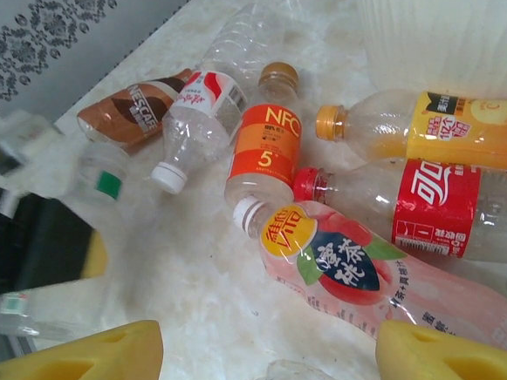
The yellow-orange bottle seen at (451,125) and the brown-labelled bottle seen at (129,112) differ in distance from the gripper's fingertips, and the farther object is the brown-labelled bottle.
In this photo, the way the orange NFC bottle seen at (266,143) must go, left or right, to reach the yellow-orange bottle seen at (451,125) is right.
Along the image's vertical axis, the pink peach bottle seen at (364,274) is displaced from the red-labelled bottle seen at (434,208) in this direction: down.
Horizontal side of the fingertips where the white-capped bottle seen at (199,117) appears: left
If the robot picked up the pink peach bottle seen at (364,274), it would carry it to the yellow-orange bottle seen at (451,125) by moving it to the right in the frame.
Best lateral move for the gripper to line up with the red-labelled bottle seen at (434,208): right.
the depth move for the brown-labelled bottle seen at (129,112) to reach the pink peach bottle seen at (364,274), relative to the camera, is closer
